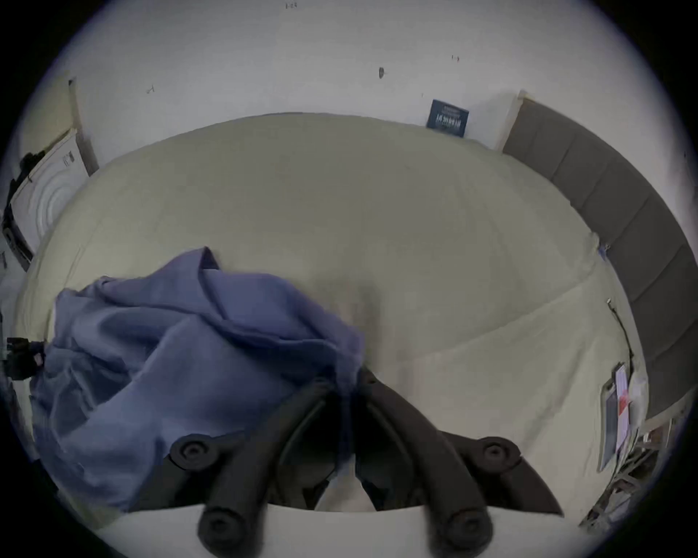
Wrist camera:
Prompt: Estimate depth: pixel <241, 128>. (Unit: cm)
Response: 39.5

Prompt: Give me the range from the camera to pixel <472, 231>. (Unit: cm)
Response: 21.1

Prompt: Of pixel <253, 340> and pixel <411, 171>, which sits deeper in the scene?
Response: pixel <411, 171>

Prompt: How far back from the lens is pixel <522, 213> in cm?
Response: 26.9

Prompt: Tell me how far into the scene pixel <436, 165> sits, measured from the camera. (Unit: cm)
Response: 31.5

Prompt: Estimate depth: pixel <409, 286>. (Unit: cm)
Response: 16.0

